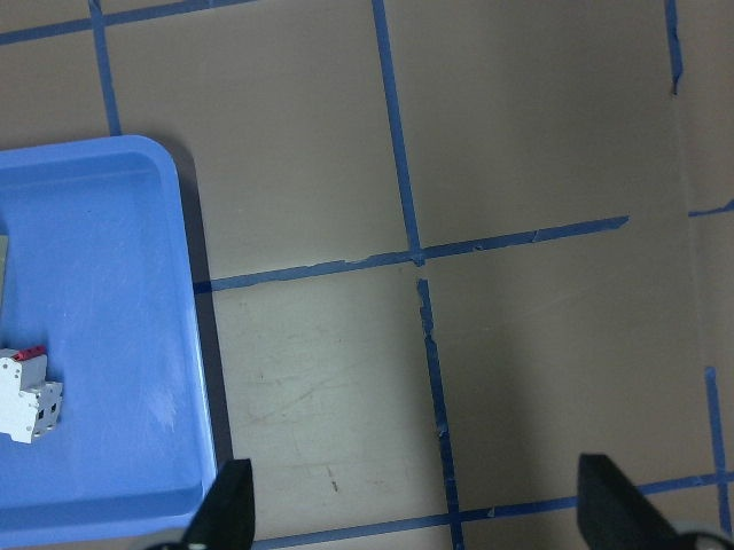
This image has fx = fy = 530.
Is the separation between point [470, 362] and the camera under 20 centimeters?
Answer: no
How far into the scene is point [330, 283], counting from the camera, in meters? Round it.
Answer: about 0.46 meters
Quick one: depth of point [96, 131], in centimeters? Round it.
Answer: about 46 centimeters
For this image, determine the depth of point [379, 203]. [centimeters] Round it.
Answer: about 46 centimeters
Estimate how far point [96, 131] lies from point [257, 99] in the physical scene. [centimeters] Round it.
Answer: about 14 centimeters
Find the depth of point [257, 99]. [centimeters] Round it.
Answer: about 45 centimeters
